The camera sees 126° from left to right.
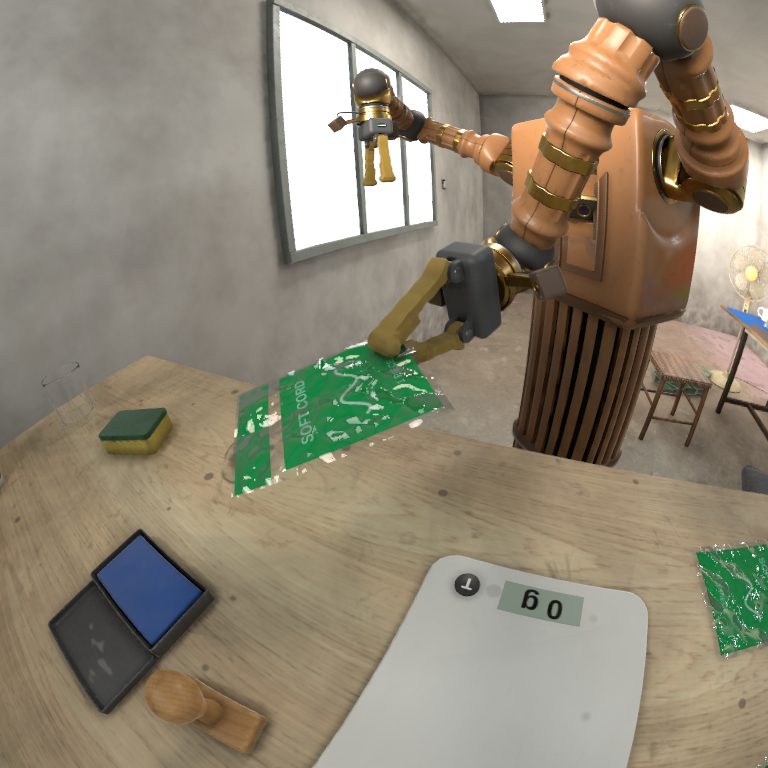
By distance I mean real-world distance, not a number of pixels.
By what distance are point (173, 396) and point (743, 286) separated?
3345mm

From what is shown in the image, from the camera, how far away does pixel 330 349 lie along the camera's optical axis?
1548 mm

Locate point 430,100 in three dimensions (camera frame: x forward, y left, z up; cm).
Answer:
(190.1, -33.2, 202.6)

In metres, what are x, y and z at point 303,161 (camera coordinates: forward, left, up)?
(1.097, 0.301, 0.832)

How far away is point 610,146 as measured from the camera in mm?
198

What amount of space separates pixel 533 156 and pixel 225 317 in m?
0.929

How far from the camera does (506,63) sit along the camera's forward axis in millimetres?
2097

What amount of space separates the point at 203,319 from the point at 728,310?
9.325 feet

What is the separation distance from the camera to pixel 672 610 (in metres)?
0.162

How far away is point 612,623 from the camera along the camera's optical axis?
0.521 ft

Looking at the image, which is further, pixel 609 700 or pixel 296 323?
pixel 296 323

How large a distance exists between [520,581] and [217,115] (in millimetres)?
1219

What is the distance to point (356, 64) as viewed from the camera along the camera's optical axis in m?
1.135

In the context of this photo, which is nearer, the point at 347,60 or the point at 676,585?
the point at 676,585

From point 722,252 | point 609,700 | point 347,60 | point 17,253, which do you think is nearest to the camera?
point 609,700

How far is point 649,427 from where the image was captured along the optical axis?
1.670 metres

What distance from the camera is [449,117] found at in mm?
2374

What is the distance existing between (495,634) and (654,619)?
13.4 cm

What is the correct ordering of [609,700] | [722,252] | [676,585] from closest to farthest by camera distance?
[609,700]
[676,585]
[722,252]

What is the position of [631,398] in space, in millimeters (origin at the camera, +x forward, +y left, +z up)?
(614, -528, -31)

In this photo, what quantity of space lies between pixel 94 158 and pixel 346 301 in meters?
1.221

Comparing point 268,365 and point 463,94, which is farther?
point 463,94

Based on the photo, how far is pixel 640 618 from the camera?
0.155 metres
